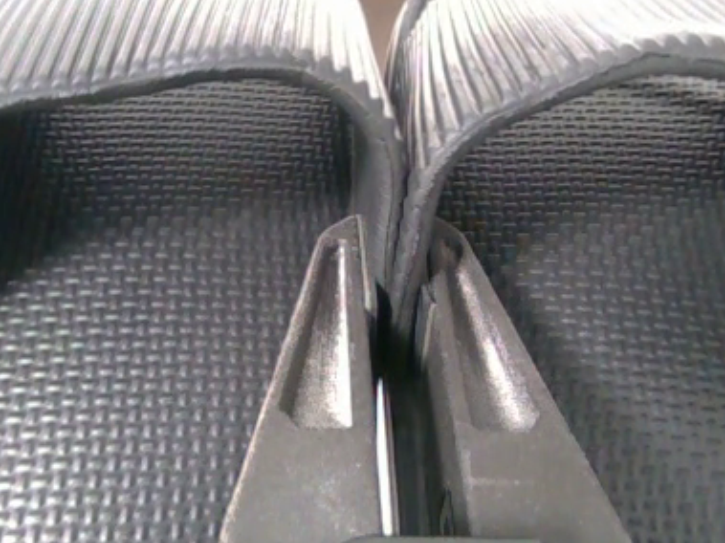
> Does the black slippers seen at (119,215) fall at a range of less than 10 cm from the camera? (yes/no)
No.
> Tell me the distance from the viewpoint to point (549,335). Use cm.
14.1 cm.
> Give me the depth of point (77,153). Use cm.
15.4 cm.
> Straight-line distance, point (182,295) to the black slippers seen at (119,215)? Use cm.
2.7 cm.
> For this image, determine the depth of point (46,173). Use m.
0.151 m.
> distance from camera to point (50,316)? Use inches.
5.3 in.
